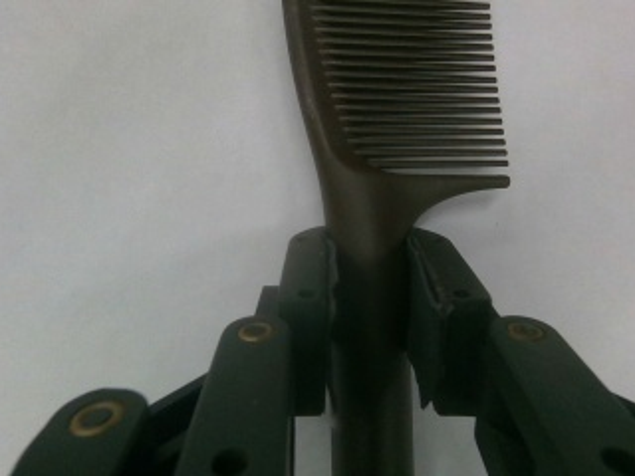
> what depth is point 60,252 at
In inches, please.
4 inches
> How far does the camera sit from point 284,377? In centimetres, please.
6 centimetres
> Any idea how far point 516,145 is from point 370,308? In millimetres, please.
64 millimetres
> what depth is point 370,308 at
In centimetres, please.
9 centimetres
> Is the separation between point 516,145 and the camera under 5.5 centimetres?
no
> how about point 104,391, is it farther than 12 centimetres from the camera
no
